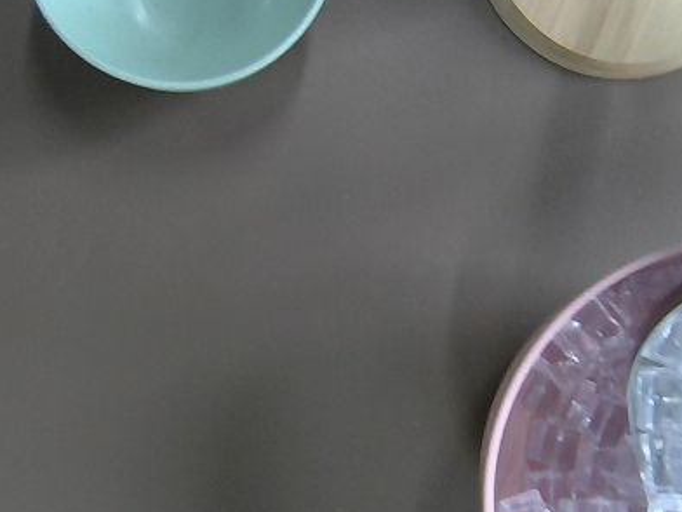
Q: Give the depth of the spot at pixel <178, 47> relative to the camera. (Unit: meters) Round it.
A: ~0.39 meters.
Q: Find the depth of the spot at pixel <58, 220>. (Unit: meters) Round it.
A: ~0.39 meters.
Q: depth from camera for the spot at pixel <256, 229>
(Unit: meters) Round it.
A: ~0.40 meters.
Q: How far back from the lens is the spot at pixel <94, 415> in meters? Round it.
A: ~0.39 meters.
